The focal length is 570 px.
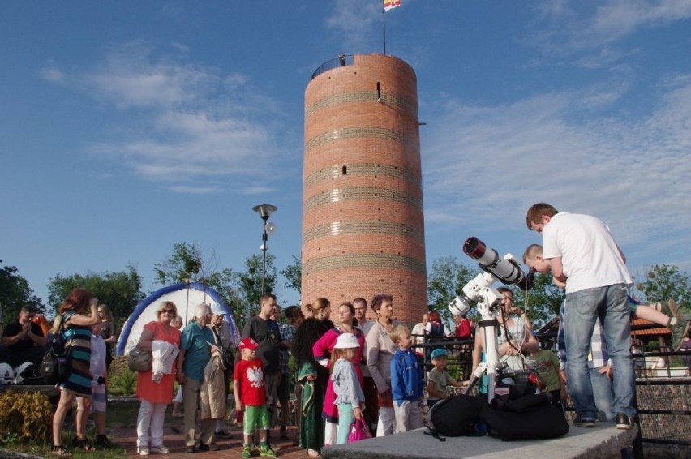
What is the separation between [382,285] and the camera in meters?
24.4

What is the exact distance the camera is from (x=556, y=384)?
21.6ft

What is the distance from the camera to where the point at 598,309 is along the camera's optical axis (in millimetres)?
4004

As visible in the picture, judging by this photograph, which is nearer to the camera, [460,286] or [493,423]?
[493,423]

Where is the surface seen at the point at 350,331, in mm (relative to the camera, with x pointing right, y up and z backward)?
(61, -1183, -6609)

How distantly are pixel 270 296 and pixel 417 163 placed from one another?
19951 millimetres

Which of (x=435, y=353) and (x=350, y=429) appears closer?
(x=350, y=429)

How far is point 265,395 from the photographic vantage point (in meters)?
7.11

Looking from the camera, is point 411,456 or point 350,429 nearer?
point 411,456

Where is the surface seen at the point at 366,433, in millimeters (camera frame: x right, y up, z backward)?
(222, -2111, -5887)

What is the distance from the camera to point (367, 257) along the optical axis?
2448 cm

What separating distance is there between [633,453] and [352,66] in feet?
80.2

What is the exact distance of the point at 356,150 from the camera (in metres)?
25.4

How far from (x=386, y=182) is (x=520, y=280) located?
20.0 m

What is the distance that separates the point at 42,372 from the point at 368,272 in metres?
18.5

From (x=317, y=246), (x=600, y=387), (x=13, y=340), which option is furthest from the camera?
(x=317, y=246)

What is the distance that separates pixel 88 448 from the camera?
685 centimetres

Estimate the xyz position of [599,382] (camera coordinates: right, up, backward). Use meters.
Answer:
(1.97, -1.19, -4.42)

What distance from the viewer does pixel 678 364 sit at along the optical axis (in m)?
20.0

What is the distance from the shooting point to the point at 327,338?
6.54m

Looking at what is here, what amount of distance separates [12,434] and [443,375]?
5305mm

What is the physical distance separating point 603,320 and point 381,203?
68.8 feet

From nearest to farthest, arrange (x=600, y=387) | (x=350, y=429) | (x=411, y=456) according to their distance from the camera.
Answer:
1. (x=411, y=456)
2. (x=600, y=387)
3. (x=350, y=429)
